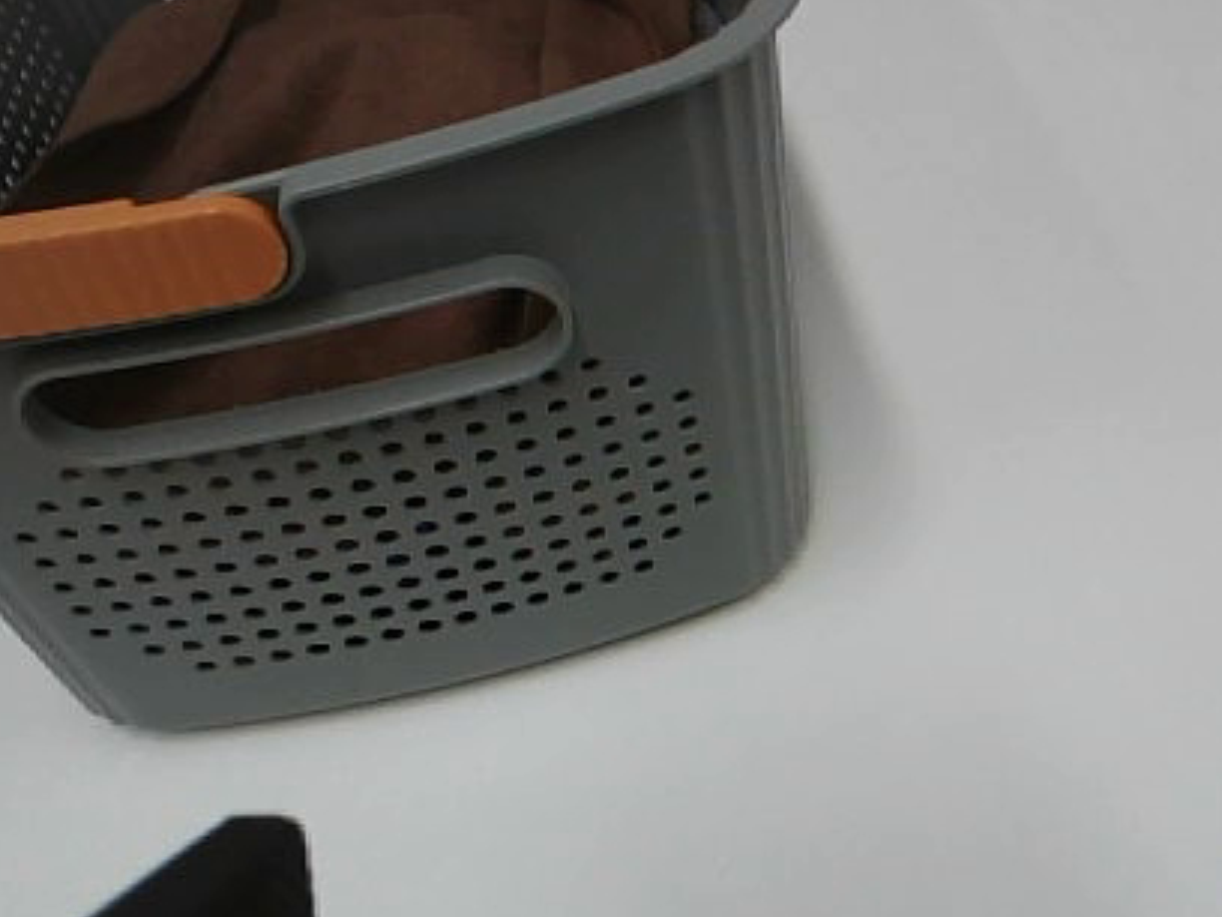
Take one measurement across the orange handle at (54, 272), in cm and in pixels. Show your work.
Real size ≈ 2.4 cm
Opposite edges: (47, 211), (61, 333)
Apparent size = √((61 - 47)² + (333 - 211)²) = 123 px
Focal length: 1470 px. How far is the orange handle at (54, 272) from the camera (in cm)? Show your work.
Depth = focal length × real size / apparent size = 1470 × 2.4 / 123 = 28.7 cm
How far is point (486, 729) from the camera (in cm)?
43.2
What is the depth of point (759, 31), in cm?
30.5
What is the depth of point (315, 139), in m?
0.438
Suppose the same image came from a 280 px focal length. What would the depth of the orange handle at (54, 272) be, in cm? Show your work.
Depth = focal length × real size / apparent size = 280 × 2.4 / 123 = 5.5 cm
